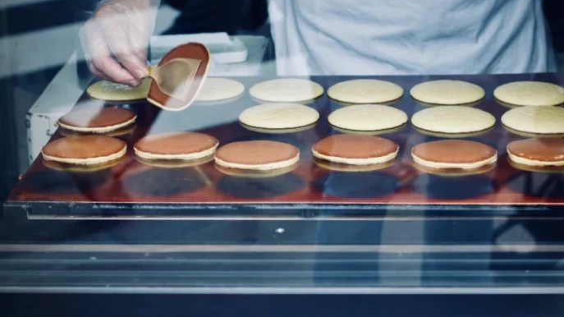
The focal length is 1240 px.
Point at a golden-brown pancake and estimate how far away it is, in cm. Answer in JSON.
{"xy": [453, 154], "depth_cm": 146.1}
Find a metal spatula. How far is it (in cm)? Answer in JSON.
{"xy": [175, 76], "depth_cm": 162.1}
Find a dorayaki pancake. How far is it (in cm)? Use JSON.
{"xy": [549, 152], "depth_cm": 146.4}
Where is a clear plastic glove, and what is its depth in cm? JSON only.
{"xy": [121, 34], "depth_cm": 158.3}
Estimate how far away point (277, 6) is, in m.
1.85
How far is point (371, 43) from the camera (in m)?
1.73
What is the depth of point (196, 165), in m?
1.47
